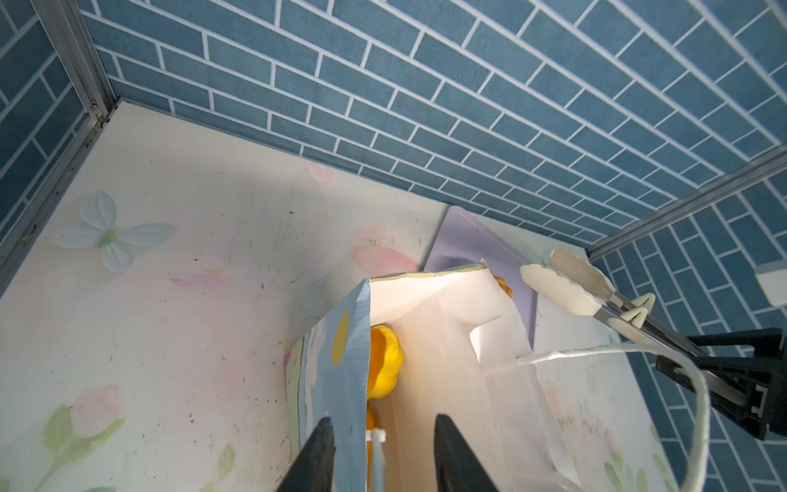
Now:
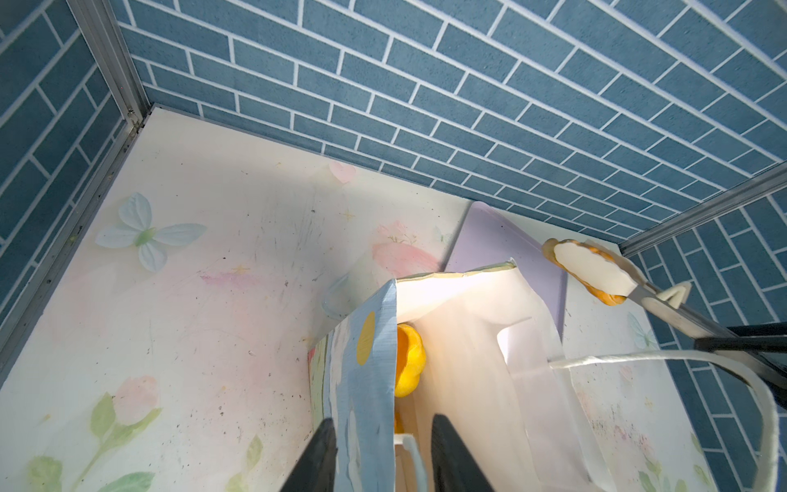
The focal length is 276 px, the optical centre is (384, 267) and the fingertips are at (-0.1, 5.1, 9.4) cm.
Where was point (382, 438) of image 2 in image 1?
[354, 436]
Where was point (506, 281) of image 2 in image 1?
[478, 281]
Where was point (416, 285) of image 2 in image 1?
[390, 285]
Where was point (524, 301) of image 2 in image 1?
[495, 300]
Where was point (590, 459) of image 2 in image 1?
[554, 449]
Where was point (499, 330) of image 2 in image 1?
[472, 329]
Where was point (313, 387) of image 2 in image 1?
[289, 390]
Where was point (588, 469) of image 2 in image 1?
[553, 459]
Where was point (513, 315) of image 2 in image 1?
[485, 314]
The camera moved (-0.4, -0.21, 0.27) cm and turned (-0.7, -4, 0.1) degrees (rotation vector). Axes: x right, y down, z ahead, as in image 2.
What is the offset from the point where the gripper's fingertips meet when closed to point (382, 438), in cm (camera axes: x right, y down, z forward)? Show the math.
In image 1: (354, 436)
Lens distortion: small
Corrected for the turn = (354, 436) rotated by (0.7, 4, -0.1) degrees = (374, 431)
Disparity in x = 374 − 382 = -8 px, too small to triangulate
Depth by eye ≈ 10.9 cm
Right of the camera ≈ -0.1 cm
Down from the camera ≈ 6.3 cm
From the fingertips = (right, down, depth) − fingertips = (-0.1, 6.3, 10.9) − (-0.1, 5.1, 9.4) = (0.0, 1.2, 1.5) cm
Between the fingers? maybe
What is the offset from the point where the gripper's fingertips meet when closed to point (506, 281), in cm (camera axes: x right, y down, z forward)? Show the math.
In image 1: (478, 281)
Lens distortion: small
Corrected for the turn = (478, 281) rotated by (0.7, 4, -0.1) degrees = (500, 278)
Disparity in x = 500 − 506 = -6 px, too small to triangulate
Depth by eye ≈ 20.9 cm
Right of the camera = (x − centre x) × depth ÷ focal length = (506 − 384) × 20.9 ÷ 276 = 9.2 cm
Down from the camera = (y − centre y) × depth ÷ focal length = (281 − 267) × 20.9 ÷ 276 = 1.1 cm
From the fingertips = (right, down, depth) − fingertips = (9.2, 1.1, 20.9) − (-0.1, 5.1, 9.4) = (9.3, -4.0, 11.5) cm
Between the fingers? no
